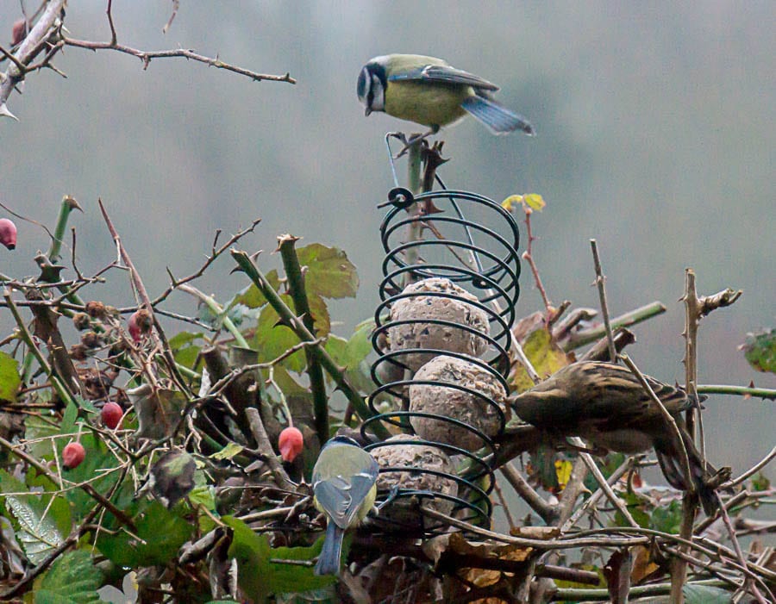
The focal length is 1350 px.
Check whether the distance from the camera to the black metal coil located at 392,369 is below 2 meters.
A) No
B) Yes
B
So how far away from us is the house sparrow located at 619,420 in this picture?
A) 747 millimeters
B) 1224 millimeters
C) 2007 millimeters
A
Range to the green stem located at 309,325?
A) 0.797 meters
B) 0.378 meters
A
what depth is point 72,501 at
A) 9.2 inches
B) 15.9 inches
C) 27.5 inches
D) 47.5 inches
C
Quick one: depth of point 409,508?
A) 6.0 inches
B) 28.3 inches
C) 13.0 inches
B
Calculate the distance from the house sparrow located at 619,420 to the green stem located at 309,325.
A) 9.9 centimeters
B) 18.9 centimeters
B
